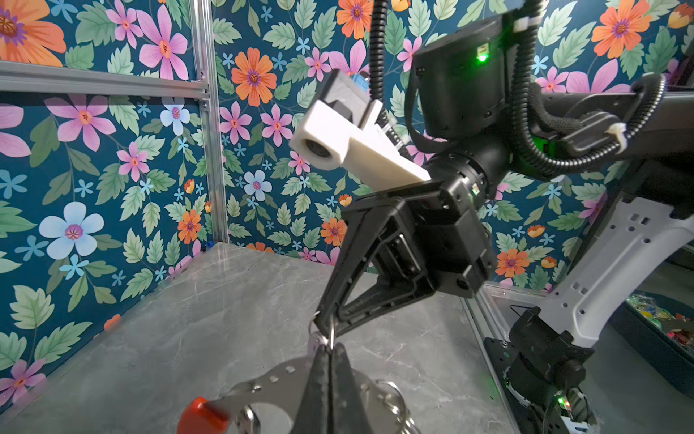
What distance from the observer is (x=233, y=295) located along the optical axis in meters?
0.56

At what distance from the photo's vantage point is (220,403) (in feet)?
0.47

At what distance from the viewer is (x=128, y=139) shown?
0.46 meters

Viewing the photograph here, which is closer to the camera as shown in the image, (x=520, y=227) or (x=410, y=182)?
(x=410, y=182)

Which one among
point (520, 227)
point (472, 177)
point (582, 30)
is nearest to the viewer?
point (472, 177)

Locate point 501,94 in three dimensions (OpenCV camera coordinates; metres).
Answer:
(0.120, -0.083, 0.171)

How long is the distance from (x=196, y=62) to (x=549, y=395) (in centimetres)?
93.1

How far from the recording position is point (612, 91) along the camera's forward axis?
493 mm

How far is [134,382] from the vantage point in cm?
37.6

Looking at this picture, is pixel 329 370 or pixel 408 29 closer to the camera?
pixel 329 370

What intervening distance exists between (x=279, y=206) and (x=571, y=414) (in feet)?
2.35

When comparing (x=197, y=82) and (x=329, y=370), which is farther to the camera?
(x=197, y=82)

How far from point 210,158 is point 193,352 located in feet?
1.54

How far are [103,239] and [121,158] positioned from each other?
145 millimetres

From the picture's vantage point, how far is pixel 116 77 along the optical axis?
15.59 inches

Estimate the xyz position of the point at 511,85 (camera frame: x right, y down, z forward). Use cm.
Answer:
(12.6, -8.8, 17.0)

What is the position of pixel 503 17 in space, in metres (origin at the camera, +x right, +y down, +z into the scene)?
(0.112, -0.124, 0.158)

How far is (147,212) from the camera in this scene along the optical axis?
0.53 meters

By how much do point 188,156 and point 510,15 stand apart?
2.201ft

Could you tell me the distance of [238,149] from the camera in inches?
27.05

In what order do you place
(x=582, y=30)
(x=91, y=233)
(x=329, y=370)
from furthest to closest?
(x=582, y=30)
(x=91, y=233)
(x=329, y=370)

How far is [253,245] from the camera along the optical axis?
80.3 centimetres

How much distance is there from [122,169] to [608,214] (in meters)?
1.04
